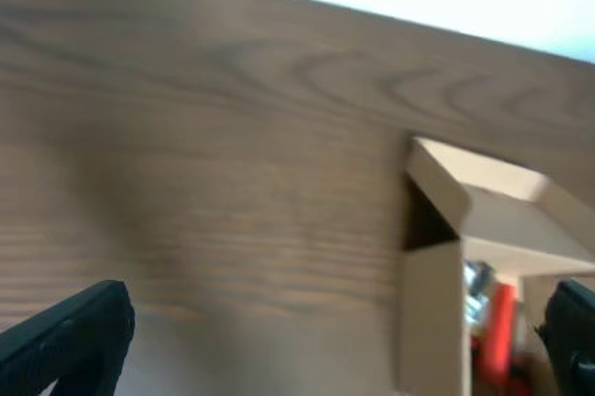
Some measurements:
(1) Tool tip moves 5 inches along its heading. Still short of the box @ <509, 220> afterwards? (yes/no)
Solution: yes
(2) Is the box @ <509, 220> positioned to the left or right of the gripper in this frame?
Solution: right
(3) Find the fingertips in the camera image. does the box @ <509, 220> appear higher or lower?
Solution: higher
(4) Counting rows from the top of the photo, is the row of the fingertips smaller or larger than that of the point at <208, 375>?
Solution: smaller
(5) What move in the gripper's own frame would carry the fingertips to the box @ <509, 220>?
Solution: right 7.6 inches, down 8.1 inches and forward 12.8 inches
